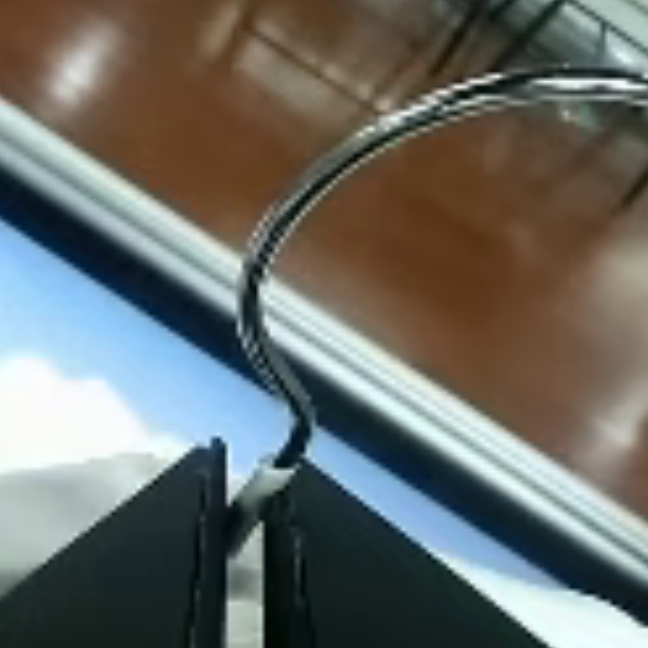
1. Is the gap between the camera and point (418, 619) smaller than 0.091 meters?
Nope.
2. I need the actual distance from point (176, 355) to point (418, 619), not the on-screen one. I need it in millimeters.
742 millimeters.
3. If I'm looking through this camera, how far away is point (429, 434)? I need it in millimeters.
921 millimeters.
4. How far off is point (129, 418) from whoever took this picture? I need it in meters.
0.790 meters.
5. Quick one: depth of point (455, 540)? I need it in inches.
35.5 inches.
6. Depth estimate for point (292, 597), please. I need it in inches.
4.8 inches.
